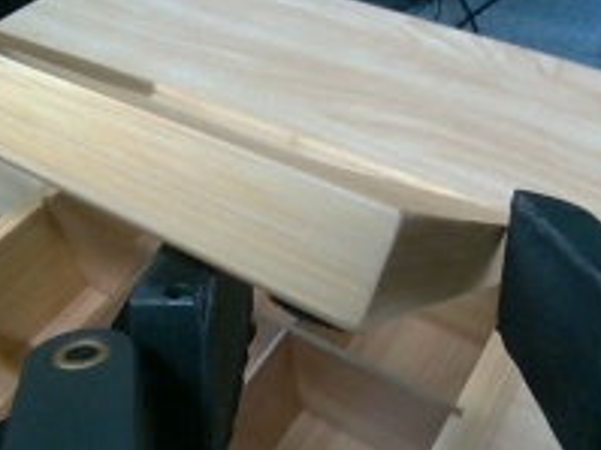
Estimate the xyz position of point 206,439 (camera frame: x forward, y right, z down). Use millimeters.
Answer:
(76, -11, 24)

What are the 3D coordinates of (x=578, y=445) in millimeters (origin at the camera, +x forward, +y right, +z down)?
(78, 33, 26)

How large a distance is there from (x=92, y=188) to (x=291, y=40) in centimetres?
45.9

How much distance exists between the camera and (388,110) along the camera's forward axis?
45.2 centimetres

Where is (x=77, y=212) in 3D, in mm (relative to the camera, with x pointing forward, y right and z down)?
(308, -104, -6)

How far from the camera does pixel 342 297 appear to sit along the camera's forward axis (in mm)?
72

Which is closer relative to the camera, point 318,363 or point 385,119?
point 318,363

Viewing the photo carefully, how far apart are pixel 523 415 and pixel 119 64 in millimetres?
390

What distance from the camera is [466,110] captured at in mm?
446

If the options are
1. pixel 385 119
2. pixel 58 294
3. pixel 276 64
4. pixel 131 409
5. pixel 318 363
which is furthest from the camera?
pixel 276 64

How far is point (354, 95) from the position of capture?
467 mm

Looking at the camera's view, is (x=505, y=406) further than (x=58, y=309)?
No

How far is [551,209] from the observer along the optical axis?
9.2 cm

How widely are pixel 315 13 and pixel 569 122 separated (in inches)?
9.09

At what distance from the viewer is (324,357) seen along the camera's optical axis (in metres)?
0.248

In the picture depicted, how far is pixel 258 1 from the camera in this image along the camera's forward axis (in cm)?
56.8

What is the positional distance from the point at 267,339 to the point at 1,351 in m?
0.145

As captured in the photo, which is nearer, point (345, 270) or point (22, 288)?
point (345, 270)

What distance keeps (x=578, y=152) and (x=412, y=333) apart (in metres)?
0.179

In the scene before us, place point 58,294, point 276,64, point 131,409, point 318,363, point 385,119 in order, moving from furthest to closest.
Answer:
1. point 276,64
2. point 385,119
3. point 58,294
4. point 318,363
5. point 131,409

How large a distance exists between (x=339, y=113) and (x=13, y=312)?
0.245 metres

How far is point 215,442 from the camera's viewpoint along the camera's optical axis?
0.253 feet

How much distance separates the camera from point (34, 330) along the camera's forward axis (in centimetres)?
33.6
